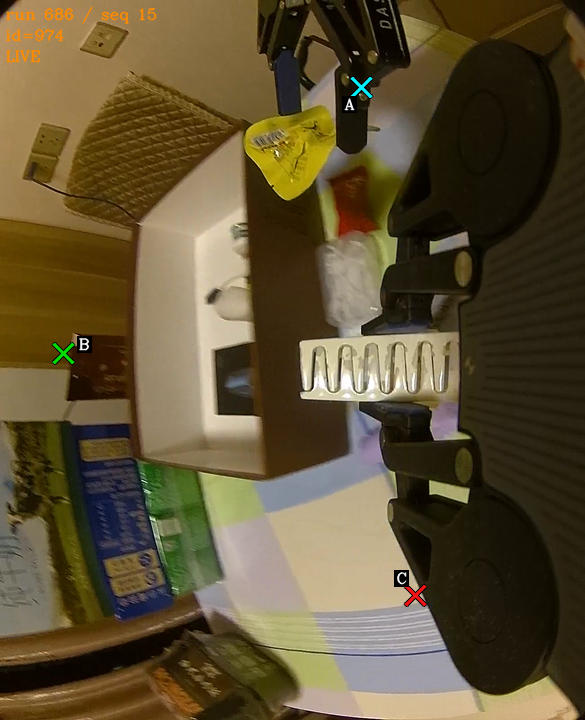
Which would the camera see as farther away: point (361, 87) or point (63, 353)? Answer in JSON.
{"answer": "point (63, 353)"}
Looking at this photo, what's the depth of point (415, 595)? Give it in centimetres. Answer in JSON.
{"answer_cm": 26.1}
